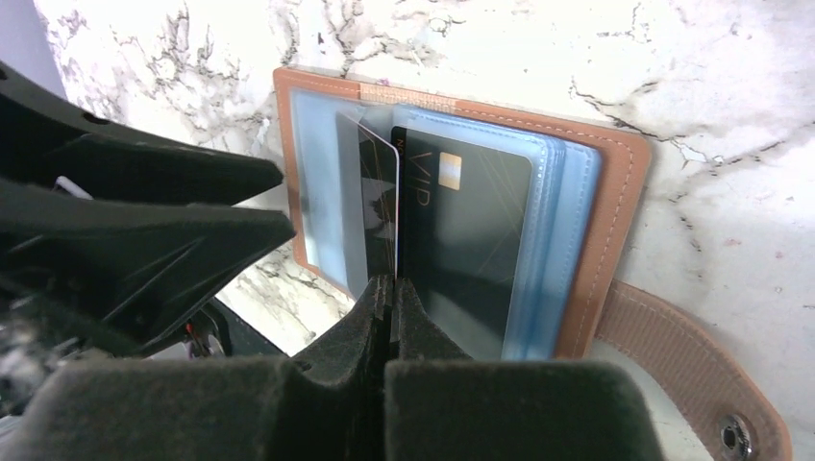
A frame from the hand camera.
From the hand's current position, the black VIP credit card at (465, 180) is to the right.
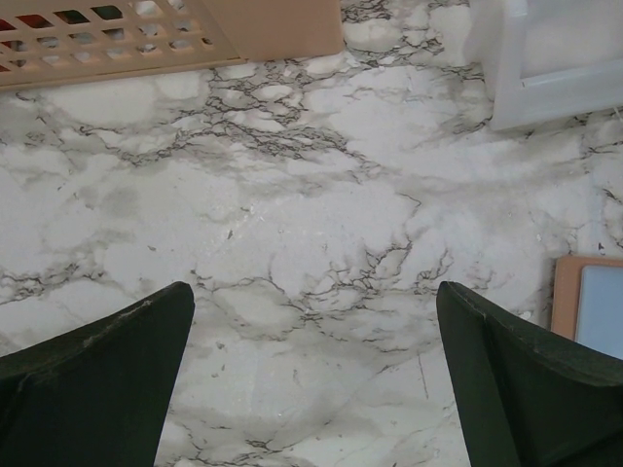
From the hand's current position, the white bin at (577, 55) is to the right.
